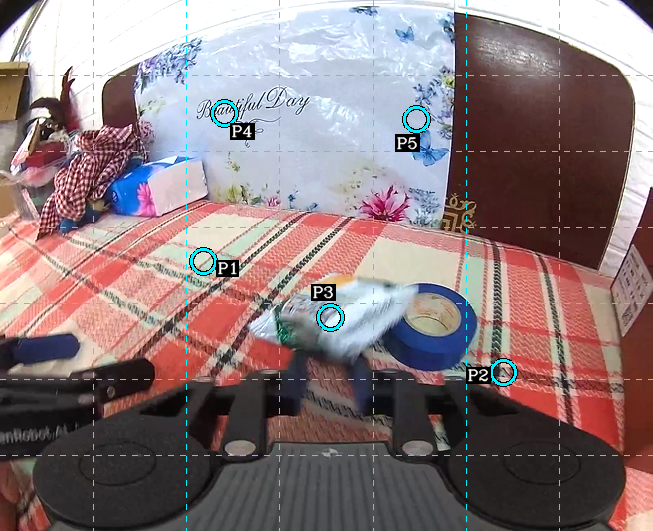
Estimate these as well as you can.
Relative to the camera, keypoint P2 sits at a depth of 15 centimetres.
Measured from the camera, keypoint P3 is 13 centimetres away.
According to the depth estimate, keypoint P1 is 24 centimetres from the camera.
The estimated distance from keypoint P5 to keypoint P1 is 24 centimetres.
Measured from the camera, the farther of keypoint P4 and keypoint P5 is keypoint P4.
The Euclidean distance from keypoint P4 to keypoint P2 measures 40 centimetres.
